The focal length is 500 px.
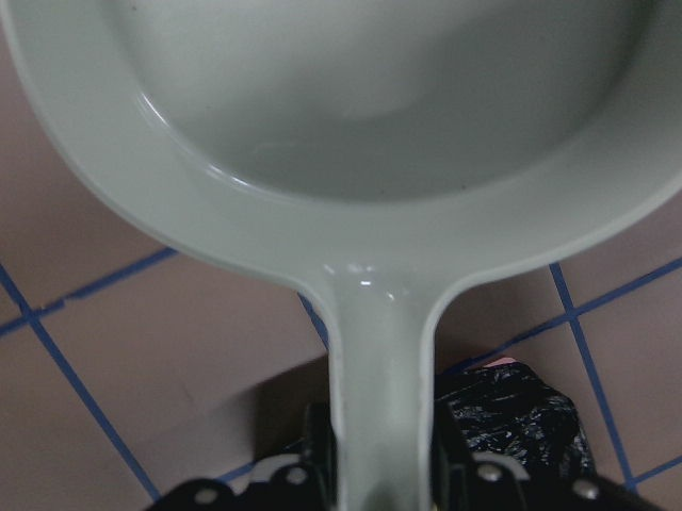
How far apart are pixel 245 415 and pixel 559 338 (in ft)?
1.10

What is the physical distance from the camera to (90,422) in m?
0.50

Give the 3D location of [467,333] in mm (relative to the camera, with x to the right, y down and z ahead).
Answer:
(127, 80, 509)

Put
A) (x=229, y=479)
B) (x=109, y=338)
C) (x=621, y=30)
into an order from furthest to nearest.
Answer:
1. (x=229, y=479)
2. (x=109, y=338)
3. (x=621, y=30)

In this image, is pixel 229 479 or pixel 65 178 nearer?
pixel 65 178

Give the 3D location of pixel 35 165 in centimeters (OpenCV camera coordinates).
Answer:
(-27.0, -7.9, 43.4)

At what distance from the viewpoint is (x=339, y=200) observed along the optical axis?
0.19m

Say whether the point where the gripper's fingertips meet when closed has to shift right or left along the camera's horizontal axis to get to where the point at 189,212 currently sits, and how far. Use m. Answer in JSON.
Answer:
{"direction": "left", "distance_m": 0.061}

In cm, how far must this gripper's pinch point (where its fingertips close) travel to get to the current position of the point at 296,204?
8.7

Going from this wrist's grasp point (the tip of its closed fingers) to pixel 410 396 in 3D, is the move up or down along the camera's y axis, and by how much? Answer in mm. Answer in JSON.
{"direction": "up", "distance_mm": 18}

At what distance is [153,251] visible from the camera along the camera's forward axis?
1.513ft

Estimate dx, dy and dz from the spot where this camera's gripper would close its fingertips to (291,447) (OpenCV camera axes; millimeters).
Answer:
(-65, 141, 353)

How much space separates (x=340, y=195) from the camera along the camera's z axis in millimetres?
191

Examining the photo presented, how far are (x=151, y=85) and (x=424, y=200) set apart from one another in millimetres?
108

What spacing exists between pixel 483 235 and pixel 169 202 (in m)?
0.10

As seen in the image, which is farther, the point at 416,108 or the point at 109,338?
the point at 109,338

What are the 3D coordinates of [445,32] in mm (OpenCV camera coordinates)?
(37, -80, 177)

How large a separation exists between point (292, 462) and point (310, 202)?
9.7cm

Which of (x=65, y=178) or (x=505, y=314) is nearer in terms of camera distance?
(x=65, y=178)

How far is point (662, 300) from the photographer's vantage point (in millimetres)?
518

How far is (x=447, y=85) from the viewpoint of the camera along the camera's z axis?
18.3cm

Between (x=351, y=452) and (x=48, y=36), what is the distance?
5.91 inches

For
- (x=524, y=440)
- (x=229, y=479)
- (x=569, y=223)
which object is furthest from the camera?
(x=229, y=479)

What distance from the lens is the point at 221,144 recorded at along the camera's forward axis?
188 millimetres

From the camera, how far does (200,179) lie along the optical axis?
177 mm

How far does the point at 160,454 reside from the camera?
20.15 inches

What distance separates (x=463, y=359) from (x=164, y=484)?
13.39 inches
